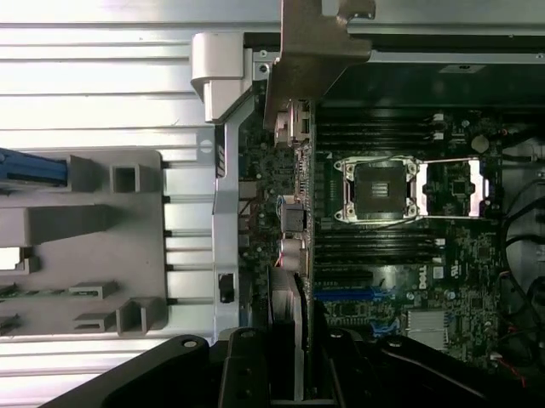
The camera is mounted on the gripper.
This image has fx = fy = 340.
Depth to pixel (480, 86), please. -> about 297 millimetres
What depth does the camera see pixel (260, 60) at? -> about 220 millimetres
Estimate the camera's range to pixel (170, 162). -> about 387 millimetres
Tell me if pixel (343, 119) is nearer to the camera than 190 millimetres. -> no
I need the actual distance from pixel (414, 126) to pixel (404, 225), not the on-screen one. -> about 111 millimetres
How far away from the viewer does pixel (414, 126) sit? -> about 369 millimetres
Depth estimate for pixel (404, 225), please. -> about 374 millimetres
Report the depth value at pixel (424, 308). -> about 378 millimetres
